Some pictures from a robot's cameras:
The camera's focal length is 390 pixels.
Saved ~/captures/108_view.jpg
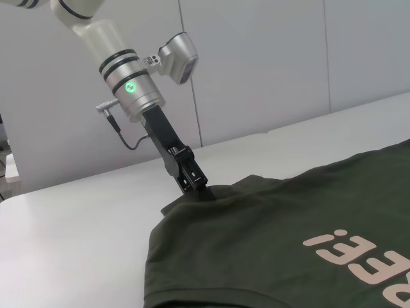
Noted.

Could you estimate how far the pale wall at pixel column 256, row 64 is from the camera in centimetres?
95.2 cm.
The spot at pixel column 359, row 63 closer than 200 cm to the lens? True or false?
True.
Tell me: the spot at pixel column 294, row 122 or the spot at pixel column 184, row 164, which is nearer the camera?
The spot at pixel column 184, row 164.
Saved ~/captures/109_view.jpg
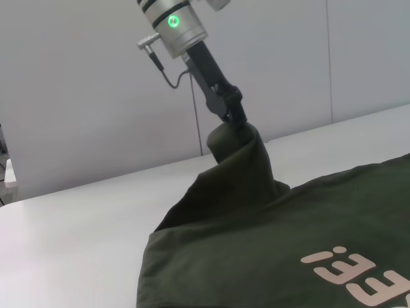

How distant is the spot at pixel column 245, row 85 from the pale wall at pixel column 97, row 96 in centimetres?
34.9 cm.
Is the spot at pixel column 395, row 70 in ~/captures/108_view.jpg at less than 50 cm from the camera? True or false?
False.
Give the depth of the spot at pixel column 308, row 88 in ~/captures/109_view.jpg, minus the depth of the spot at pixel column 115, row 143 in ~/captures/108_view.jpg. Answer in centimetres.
14.9 cm.
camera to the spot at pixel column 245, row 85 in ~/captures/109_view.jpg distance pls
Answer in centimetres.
93.9 cm.
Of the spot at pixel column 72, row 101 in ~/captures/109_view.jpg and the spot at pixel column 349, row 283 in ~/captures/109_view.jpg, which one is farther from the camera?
The spot at pixel column 72, row 101 in ~/captures/109_view.jpg.
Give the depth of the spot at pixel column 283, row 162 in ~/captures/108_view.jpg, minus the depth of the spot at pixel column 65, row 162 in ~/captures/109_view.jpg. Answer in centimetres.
-11.1 cm.
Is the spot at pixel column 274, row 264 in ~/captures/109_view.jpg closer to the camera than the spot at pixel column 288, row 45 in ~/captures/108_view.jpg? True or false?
True.
